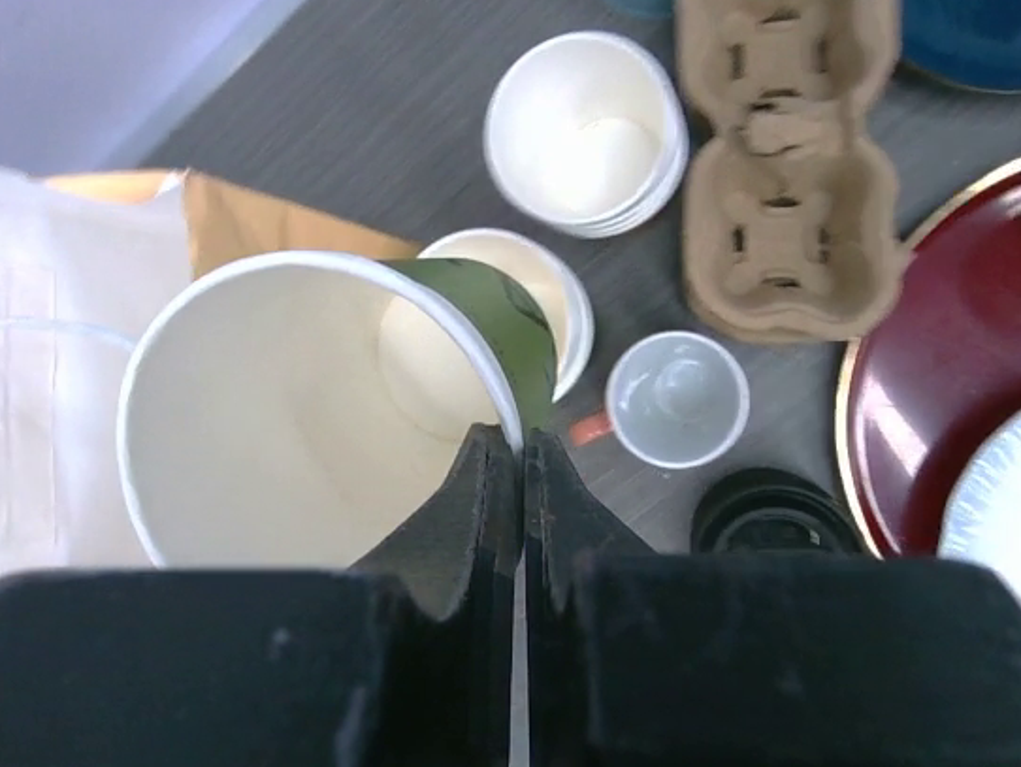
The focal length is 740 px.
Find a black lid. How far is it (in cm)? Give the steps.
Location: (763, 509)
Endpoints: (698, 509), (841, 511)
Apparent size = sqrt((841 - 698)^2 + (511 - 509)^2) = 143 px
True size ≈ 7.5 cm
Depth = focal length * true size / apparent size = 740 * 7.5 / 143 = 38.8 cm
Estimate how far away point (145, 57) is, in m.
0.538
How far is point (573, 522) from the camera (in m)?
0.092
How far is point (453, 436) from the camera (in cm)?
20.9
